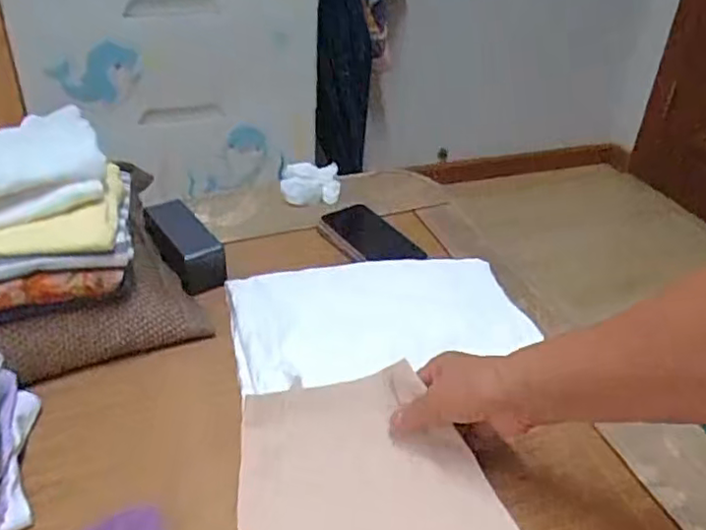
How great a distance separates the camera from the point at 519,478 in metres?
0.54

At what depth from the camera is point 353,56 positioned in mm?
1482

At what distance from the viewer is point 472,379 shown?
1.583 ft

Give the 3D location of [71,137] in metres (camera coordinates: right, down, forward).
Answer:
(-0.271, -0.123, 0.618)

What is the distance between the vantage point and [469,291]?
706mm

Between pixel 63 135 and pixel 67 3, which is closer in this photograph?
pixel 63 135

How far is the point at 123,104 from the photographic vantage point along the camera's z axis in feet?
4.08

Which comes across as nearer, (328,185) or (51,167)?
(51,167)

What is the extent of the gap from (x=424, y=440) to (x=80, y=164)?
39.7 centimetres

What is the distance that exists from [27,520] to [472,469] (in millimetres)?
347

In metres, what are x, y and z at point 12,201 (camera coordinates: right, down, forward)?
(-0.307, -0.057, 0.578)

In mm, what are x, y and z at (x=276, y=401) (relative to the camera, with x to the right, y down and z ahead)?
(-67, 118, 558)

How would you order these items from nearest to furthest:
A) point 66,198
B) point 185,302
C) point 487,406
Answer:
point 487,406 → point 66,198 → point 185,302

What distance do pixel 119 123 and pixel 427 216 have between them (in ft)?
2.35

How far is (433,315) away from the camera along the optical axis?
685mm

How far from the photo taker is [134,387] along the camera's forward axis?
644mm

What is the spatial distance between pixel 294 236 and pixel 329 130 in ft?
3.00

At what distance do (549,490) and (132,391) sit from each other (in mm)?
404

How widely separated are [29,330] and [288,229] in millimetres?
338

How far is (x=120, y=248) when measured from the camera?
59.2 centimetres

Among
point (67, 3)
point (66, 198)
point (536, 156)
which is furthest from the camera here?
point (536, 156)

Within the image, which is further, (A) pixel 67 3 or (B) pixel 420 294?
(A) pixel 67 3

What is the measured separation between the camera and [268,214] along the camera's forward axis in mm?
854
